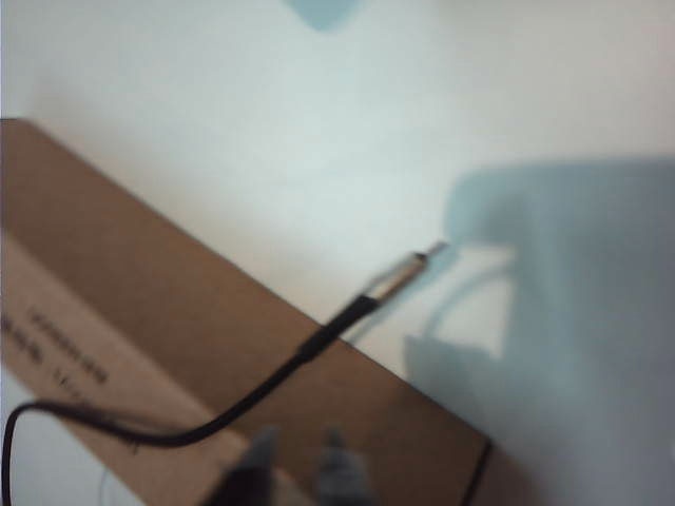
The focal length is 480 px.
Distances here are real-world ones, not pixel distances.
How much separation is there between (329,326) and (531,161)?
9.7 centimetres

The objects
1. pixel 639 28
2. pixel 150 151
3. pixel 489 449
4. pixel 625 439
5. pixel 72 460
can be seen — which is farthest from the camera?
pixel 72 460

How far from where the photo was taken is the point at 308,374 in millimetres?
174

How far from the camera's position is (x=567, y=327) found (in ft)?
0.508

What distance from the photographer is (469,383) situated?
178 mm

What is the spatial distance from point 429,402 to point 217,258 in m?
0.111

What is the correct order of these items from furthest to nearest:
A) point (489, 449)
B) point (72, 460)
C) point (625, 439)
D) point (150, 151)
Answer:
1. point (72, 460)
2. point (150, 151)
3. point (489, 449)
4. point (625, 439)

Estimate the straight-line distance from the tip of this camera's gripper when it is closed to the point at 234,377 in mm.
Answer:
72

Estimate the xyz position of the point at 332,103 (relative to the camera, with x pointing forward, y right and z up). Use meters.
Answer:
(0.180, -0.005, 0.057)

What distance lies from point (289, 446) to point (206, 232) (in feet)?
0.395

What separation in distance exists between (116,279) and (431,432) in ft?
0.426

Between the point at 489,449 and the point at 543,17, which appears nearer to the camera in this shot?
the point at 543,17

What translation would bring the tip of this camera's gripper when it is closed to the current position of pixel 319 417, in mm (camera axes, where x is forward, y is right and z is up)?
(63, 0, -16)

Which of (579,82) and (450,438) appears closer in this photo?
(579,82)

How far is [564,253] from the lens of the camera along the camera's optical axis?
15.0 cm

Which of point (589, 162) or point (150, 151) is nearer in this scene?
point (589, 162)

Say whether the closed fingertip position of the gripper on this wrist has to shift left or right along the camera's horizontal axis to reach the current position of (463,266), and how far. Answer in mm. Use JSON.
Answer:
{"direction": "right", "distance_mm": 50}

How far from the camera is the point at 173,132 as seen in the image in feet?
0.740

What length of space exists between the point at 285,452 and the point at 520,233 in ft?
0.328

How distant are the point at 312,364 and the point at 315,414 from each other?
24 millimetres

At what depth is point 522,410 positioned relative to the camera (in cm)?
17.0

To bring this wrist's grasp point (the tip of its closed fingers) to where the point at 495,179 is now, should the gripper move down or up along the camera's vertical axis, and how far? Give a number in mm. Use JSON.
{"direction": "up", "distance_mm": 62}

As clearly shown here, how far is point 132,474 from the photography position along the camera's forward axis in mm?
180

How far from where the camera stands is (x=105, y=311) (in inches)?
6.56

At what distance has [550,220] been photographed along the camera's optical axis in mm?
150

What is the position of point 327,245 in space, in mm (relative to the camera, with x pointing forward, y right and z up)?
(195, -8, 4)

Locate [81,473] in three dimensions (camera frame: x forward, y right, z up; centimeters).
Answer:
(36.6, -20.2, -16.8)
